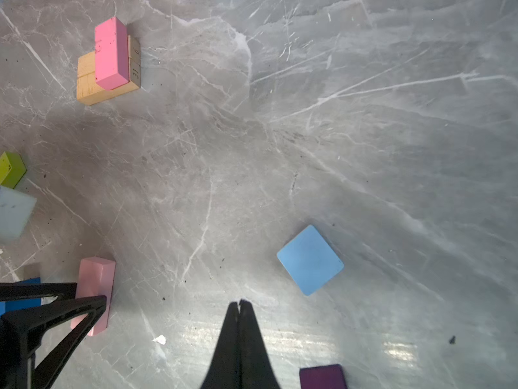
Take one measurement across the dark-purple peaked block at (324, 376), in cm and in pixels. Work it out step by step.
Real size ≈ 2.9 cm
Edges: (299, 376), (344, 376)
Apparent size = 344 - 299 = 45 px
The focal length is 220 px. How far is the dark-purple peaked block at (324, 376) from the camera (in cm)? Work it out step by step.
Depth = focal length · real size / apparent size = 220 · 2.9 / 45 = 14.2 cm
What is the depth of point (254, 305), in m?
0.170
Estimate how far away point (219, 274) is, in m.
0.182
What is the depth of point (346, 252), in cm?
15.5
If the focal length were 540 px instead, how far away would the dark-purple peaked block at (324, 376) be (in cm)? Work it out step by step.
Depth = focal length · real size / apparent size = 540 · 2.9 / 45 = 34.8 cm
